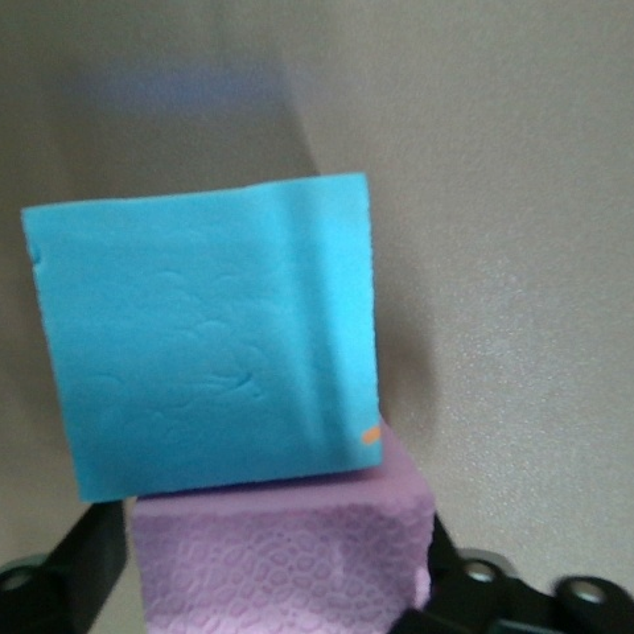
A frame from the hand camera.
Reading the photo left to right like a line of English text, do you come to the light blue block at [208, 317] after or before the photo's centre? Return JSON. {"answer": "before"}
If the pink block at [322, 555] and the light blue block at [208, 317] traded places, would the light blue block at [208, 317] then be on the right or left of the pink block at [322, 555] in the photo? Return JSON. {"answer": "right"}
